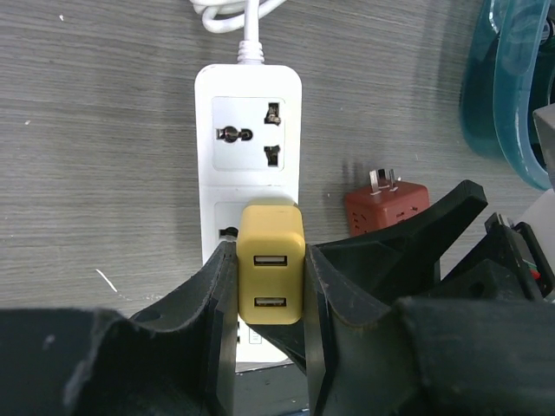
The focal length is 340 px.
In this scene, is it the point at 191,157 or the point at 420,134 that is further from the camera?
the point at 420,134

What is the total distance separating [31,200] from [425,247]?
0.852ft

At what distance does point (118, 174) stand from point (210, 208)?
0.417ft

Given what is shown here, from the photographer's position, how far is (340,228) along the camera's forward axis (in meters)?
0.330

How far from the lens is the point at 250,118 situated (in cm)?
15.4

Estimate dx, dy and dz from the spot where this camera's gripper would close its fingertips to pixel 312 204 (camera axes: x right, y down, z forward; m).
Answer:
(0.035, -0.024, 0.164)

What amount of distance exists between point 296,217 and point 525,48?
10.03 inches

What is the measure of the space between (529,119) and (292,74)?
0.243 metres

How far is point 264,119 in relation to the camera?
0.507ft

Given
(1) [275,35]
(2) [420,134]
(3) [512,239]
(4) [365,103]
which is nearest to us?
(3) [512,239]

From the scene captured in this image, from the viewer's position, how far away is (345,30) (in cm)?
29.1

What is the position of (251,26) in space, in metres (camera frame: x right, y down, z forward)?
(-0.012, -0.082, 0.152)

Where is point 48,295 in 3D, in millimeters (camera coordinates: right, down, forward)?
(-172, 64, 252)

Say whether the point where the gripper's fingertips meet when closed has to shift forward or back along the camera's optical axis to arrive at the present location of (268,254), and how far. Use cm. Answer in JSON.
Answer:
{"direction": "back", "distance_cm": 2.5}

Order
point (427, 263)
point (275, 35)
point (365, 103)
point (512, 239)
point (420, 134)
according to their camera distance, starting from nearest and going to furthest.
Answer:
point (512, 239) < point (427, 263) < point (275, 35) < point (365, 103) < point (420, 134)

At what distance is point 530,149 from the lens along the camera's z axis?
27.8 centimetres

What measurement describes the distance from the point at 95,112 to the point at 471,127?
1.127 feet

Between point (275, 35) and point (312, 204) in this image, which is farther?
point (312, 204)

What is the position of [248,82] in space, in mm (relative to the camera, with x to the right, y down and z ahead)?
(-13, -56, 149)

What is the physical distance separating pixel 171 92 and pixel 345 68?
0.151m

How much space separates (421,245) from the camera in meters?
0.185

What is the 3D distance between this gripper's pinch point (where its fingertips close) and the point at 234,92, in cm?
7.2

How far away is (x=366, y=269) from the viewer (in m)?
0.199

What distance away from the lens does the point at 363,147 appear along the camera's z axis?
1.053 ft

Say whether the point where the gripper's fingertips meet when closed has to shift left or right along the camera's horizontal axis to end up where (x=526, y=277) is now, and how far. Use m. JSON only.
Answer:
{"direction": "right", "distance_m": 0.091}

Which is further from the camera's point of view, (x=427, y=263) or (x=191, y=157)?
(x=191, y=157)

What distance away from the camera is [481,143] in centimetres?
34.2
